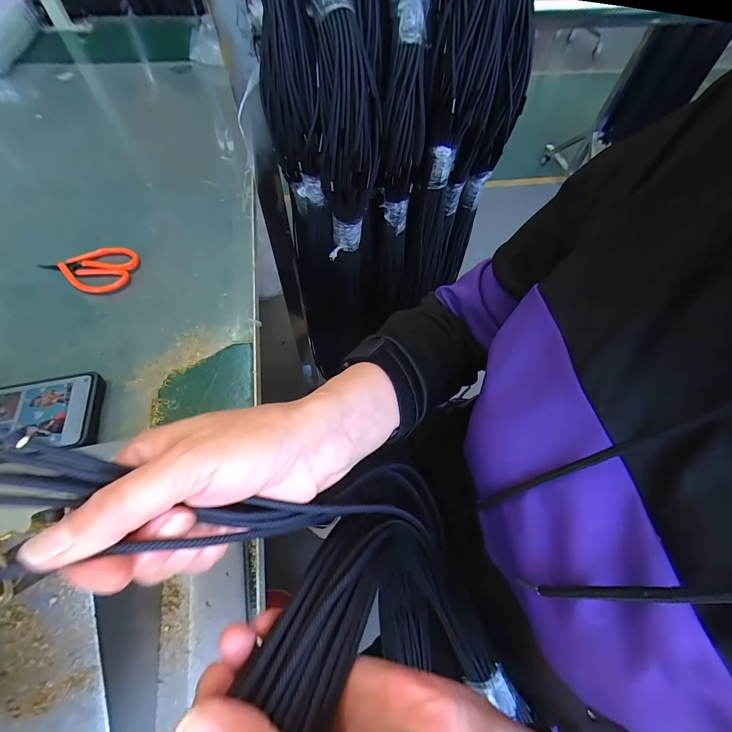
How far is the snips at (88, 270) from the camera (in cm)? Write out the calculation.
Endpoints: (39, 266), (139, 258)
Actual size ≈ 11.9 cm
Apparent size = √((139 - 39)² + (266 - 258)²) = 100 px
Focal length ≈ 330 px
Depth = focal length × actual size / apparent size = 330 × 11.9 / 100 = 39.3 cm
